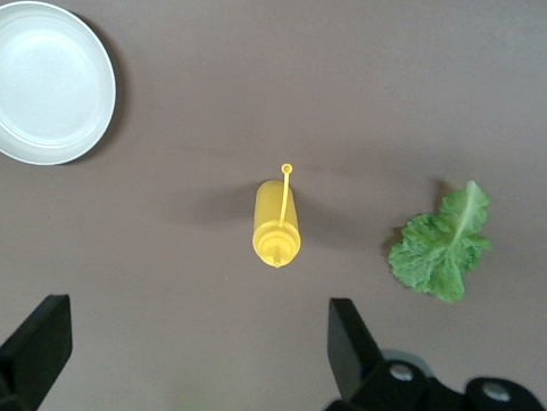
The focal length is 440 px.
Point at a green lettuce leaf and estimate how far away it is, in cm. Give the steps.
Position in the image: (442, 243)
Opposite edges: (413, 218), (479, 257)
Apparent size = √((479 - 413)² + (257 - 218)²) = 77 px
True size ≈ 9.9 cm
Distance = focal length · true size / apparent size = 440 · 9.9 / 77 = 56.6 cm
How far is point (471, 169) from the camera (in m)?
0.55
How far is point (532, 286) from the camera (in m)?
0.58
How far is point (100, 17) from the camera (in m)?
0.54
